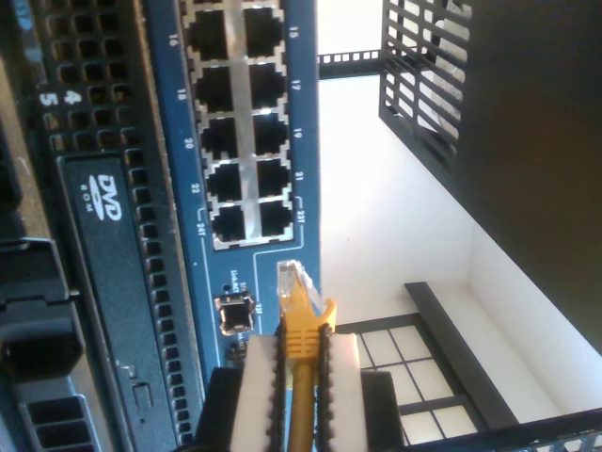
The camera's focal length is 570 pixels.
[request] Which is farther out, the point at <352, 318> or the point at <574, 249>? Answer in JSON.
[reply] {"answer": "point at <352, 318>"}
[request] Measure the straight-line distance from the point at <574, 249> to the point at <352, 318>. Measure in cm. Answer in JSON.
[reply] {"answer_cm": 307.6}
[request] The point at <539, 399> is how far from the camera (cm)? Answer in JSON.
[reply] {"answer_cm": 279.5}
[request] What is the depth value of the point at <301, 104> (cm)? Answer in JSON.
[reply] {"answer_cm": 16.6}
